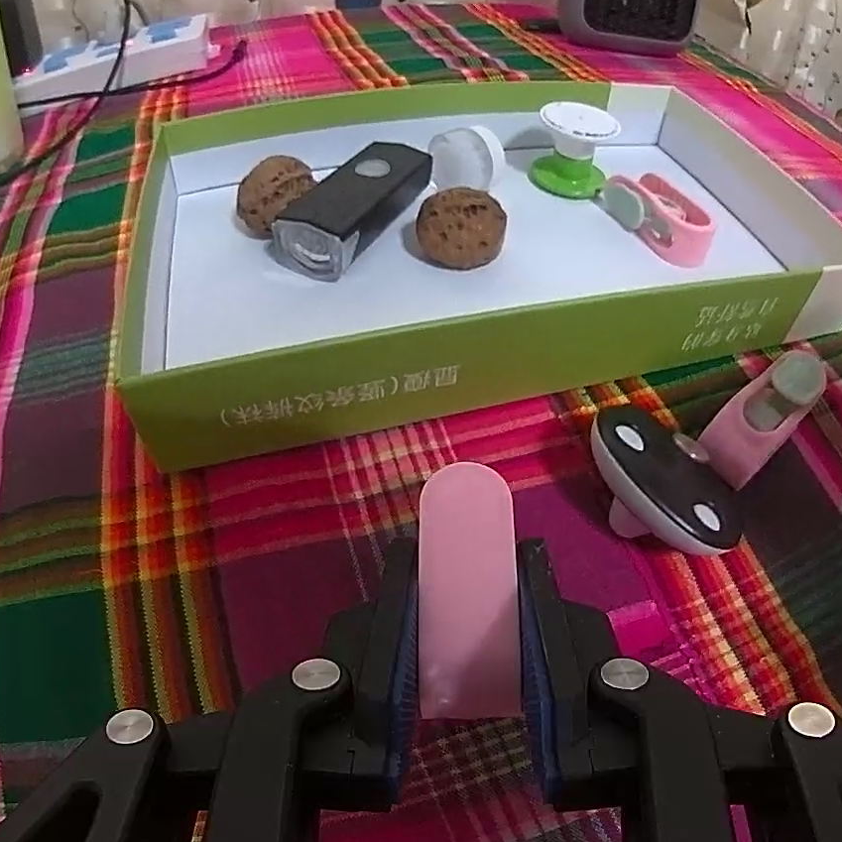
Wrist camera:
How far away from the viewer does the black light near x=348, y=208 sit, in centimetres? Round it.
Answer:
19
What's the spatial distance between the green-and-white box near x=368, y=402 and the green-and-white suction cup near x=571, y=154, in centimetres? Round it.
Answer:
15
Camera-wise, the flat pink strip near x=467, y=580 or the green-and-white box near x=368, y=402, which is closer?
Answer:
flat pink strip
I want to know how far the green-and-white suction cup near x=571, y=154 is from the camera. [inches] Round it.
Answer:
9
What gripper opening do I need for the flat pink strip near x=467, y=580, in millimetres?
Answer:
17
